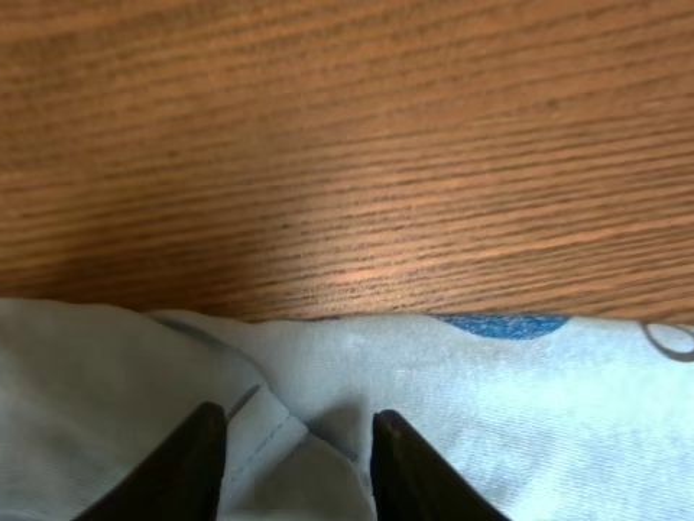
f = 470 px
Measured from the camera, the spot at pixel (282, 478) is twelve centimetres away.
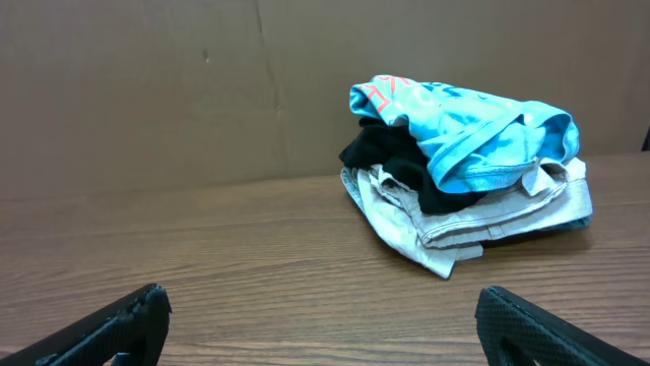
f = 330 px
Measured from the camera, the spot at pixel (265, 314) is thirty-four centimetres away.
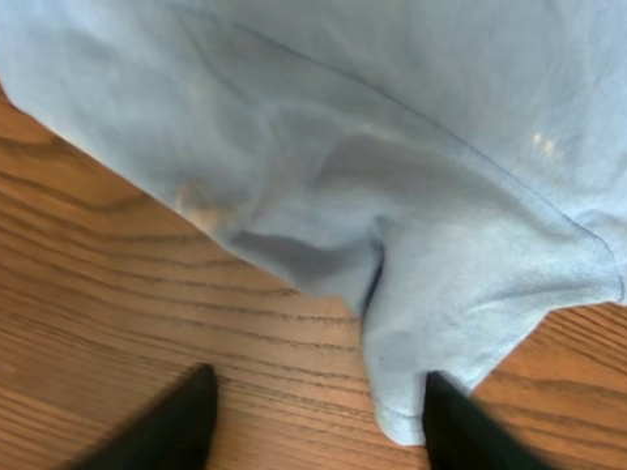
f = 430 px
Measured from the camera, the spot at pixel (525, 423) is eighteen centimetres away.
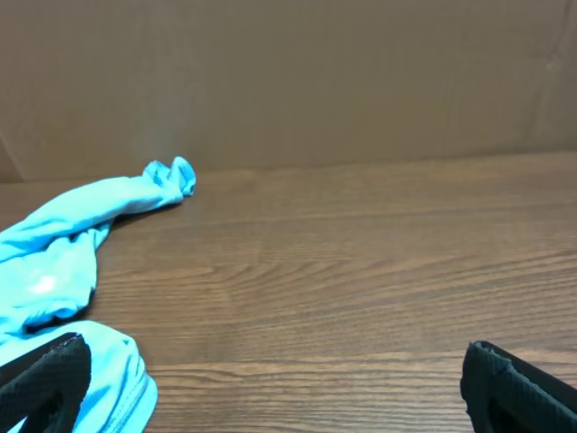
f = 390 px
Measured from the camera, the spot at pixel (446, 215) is forty-six centimetres away.
